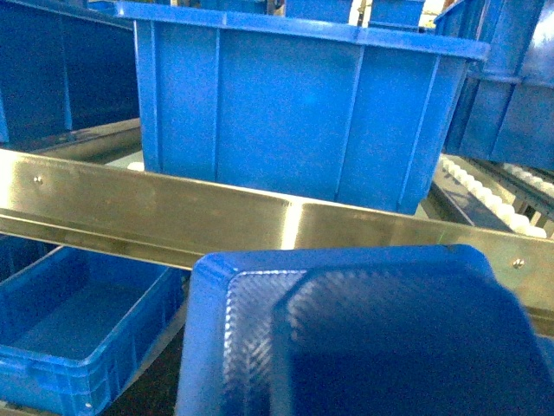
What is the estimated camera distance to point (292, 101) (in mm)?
330

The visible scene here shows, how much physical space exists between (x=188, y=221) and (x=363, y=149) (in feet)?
0.60

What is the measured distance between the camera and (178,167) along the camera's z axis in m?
0.38

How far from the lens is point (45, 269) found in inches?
32.89

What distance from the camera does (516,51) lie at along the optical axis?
2.195 feet

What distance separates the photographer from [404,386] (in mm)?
60

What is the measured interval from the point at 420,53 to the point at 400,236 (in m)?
0.16

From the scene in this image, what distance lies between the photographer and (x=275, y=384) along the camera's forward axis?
58 mm

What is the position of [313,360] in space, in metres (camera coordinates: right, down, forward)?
(0.005, 0.025, 0.061)

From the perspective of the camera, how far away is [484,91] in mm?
705

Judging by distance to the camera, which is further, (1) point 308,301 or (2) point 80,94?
(2) point 80,94

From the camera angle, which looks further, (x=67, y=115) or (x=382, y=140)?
(x=67, y=115)

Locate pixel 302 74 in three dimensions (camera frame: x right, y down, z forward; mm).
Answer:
(16, -129, 318)

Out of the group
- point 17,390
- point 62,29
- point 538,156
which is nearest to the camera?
point 62,29

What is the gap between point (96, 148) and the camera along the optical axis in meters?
0.47

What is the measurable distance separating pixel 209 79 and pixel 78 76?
0.26 metres
